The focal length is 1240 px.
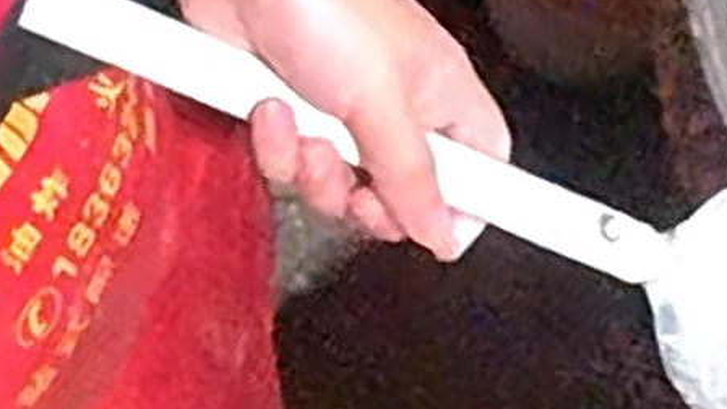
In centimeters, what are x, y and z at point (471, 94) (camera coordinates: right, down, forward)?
(3.6, -3.6, 41.1)

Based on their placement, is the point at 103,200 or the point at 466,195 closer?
the point at 466,195

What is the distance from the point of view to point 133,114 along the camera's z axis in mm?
468

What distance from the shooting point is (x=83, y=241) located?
453 mm

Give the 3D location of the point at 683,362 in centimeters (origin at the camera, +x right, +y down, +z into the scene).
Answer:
(11.1, 5.5, 43.5)

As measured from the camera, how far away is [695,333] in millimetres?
440

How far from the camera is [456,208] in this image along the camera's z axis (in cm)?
41.6

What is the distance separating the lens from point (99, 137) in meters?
0.442

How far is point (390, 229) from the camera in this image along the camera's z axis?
40.3 centimetres

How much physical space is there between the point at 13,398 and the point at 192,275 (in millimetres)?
178

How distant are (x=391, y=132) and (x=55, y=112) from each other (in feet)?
0.402

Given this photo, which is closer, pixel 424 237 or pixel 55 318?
pixel 424 237

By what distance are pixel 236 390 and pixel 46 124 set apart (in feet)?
1.161

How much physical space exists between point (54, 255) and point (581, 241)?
7.17 inches

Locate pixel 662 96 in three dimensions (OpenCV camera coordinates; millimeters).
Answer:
(298, -108, 1227)

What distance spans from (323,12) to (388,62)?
2.5cm

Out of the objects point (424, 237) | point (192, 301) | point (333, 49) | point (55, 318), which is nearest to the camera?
point (333, 49)

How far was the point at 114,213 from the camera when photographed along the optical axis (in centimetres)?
47.4

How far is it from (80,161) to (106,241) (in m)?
0.047

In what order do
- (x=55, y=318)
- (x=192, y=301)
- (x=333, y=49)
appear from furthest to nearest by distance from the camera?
(x=192, y=301), (x=55, y=318), (x=333, y=49)

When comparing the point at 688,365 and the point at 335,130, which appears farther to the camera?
the point at 688,365

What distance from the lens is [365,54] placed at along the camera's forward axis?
36.2 centimetres

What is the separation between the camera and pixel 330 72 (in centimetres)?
36.7
